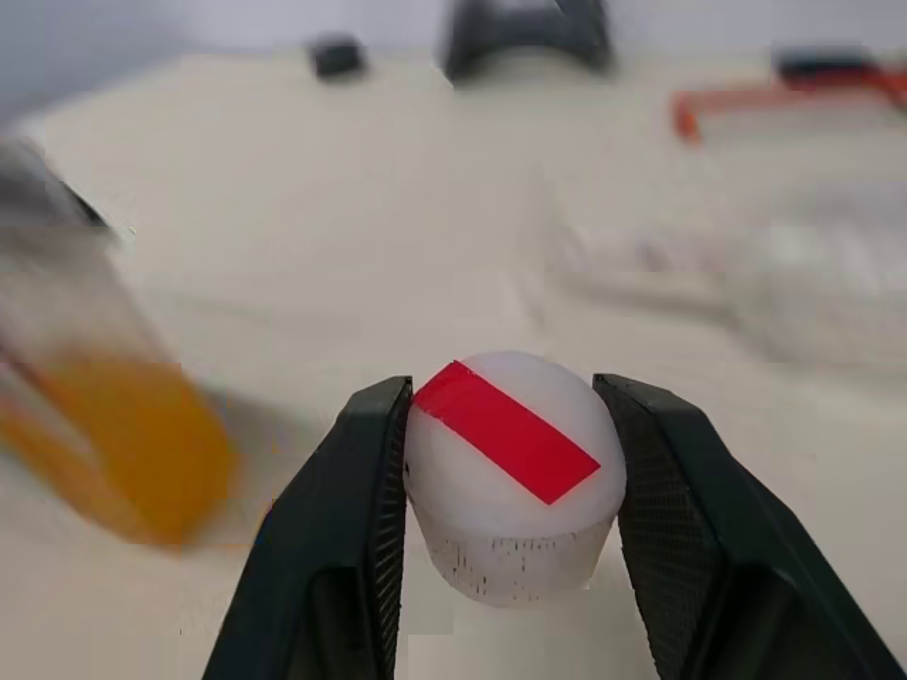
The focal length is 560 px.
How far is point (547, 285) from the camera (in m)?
0.291
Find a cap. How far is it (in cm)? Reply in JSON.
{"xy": [513, 475], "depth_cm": 7.8}
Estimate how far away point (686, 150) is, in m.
0.398
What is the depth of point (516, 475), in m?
0.078
